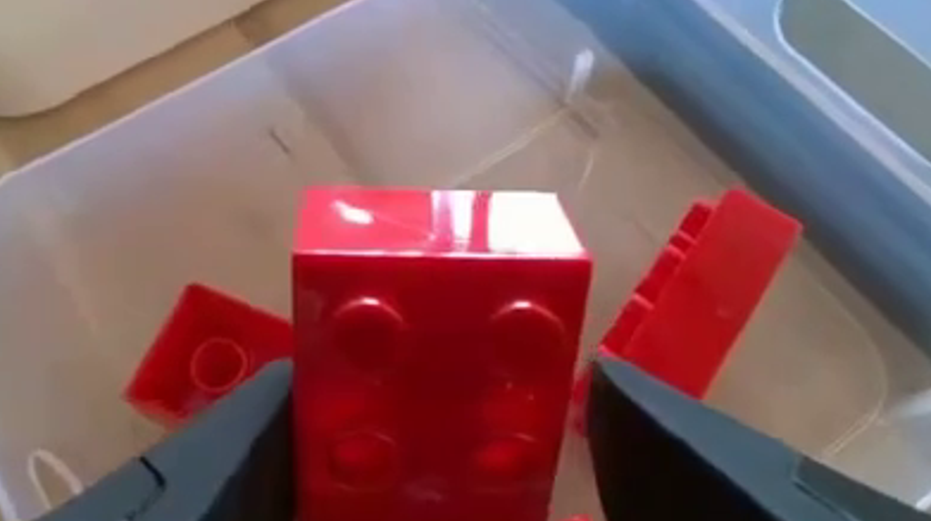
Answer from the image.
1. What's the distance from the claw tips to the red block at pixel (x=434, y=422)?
~0.021 m
